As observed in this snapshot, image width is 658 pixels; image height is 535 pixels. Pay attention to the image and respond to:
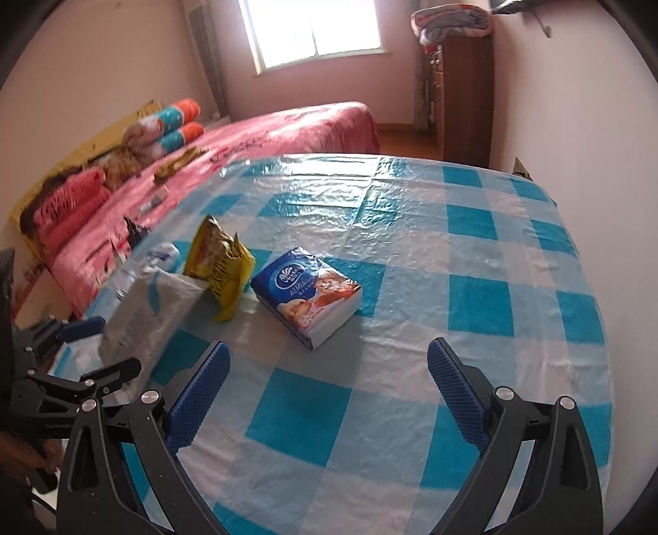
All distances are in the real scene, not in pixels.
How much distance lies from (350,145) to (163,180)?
944 mm

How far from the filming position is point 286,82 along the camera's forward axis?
2161 mm

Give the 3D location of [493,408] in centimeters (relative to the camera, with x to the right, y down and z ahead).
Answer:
(5.2, 4.4, 6.0)

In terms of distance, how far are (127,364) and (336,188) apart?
305 mm

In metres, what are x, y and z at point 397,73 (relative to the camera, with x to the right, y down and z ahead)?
(0.639, -1.909, 1.818)

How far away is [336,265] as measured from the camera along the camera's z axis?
0.23 metres

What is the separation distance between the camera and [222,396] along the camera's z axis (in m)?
0.15

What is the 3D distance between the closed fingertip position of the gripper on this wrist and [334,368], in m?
0.04

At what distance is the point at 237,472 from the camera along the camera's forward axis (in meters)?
0.12

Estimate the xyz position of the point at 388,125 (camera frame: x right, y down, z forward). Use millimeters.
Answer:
(590, -1509, 2245)

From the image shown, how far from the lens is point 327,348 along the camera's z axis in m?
0.17

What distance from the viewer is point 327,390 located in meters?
0.15

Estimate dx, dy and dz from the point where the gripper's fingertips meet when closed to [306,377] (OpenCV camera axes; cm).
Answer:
(-1.8, 3.4, 3.0)

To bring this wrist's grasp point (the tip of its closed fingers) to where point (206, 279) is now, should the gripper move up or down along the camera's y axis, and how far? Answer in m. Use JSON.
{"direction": "up", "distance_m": 0.030}

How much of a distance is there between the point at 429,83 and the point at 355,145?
1.39 metres

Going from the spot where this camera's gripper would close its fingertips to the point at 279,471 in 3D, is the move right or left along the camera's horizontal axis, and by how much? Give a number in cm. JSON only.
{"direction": "left", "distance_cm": 3.2}

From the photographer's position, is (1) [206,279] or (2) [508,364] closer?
(2) [508,364]

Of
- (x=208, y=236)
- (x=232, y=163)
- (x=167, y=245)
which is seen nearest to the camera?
(x=208, y=236)

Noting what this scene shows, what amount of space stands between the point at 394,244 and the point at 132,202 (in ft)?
4.16

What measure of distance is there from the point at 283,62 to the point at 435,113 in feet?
5.87

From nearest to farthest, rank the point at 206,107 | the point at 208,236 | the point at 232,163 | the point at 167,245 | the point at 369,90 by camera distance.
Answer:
the point at 208,236, the point at 167,245, the point at 232,163, the point at 369,90, the point at 206,107

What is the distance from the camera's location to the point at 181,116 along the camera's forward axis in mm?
1574

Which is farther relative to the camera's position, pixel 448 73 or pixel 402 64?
pixel 402 64

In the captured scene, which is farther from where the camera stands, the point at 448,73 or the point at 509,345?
the point at 448,73

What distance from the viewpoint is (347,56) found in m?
1.82

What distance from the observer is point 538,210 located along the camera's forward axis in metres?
0.24

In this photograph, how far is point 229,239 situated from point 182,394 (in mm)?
168
